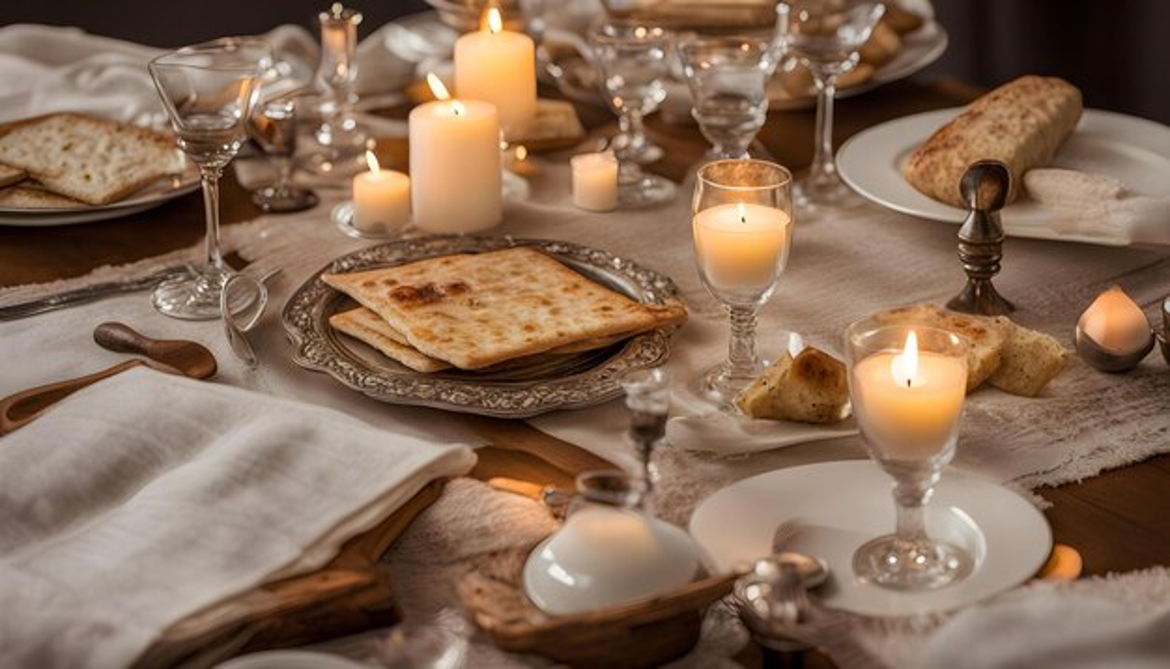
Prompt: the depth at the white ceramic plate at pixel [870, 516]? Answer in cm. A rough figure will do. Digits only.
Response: 162

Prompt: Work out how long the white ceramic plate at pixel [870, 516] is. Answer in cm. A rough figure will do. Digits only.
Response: 22

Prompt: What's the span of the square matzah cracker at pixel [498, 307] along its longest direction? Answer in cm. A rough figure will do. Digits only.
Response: 26

